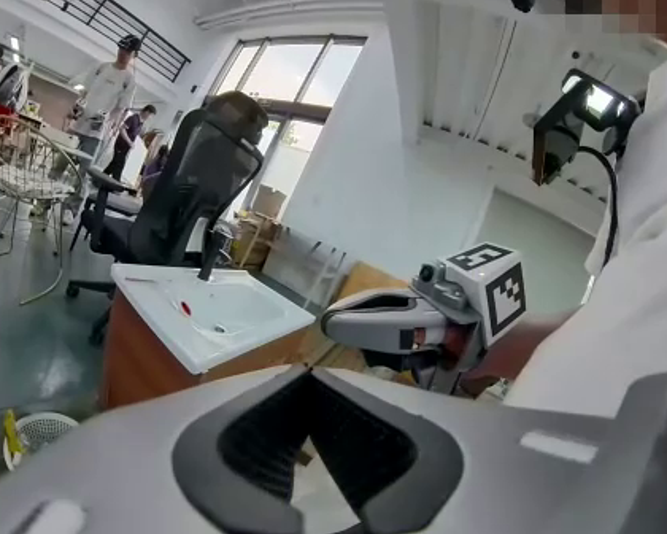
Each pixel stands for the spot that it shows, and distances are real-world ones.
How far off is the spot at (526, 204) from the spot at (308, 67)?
4.35 metres

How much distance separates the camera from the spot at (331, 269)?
3.00 metres

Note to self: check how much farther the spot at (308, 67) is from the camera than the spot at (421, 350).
3.51 metres

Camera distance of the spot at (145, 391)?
0.47 metres

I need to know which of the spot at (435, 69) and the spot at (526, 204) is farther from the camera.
The spot at (526, 204)

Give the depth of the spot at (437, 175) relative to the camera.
2.86 metres

